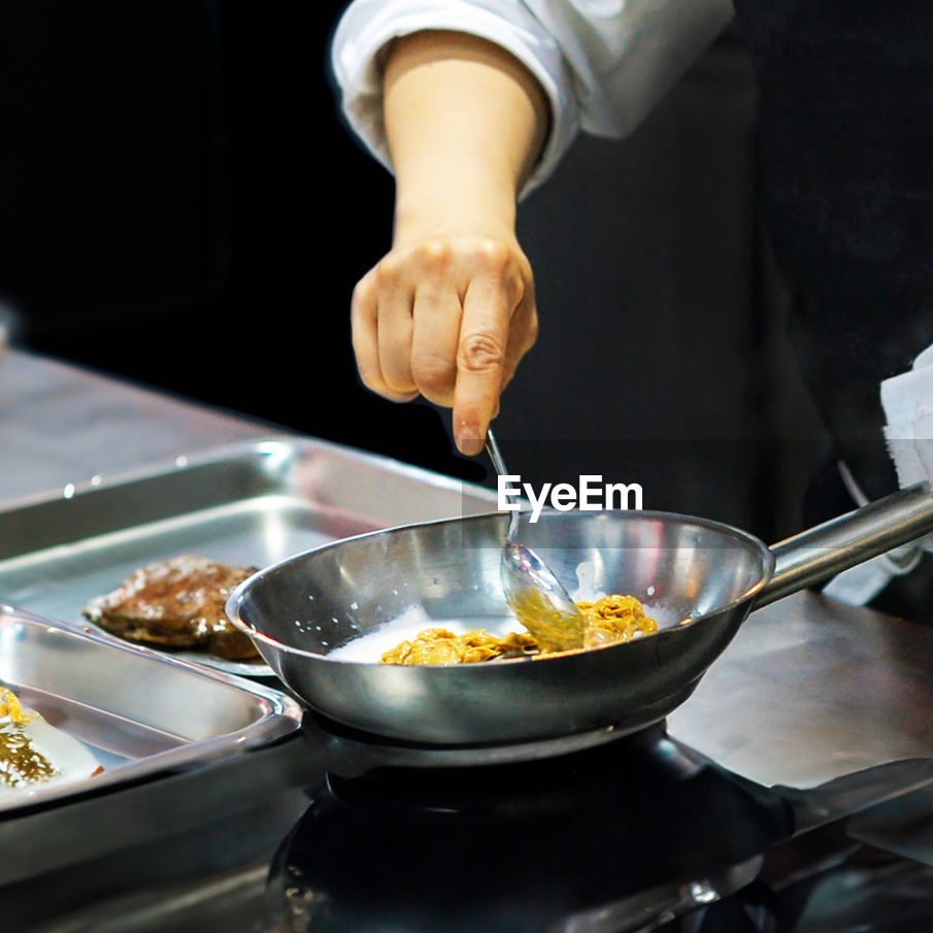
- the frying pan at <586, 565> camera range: 114.4cm
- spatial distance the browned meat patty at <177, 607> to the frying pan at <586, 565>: 22.5cm
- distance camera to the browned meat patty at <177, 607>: 119.6cm
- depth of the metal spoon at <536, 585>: 108.8cm
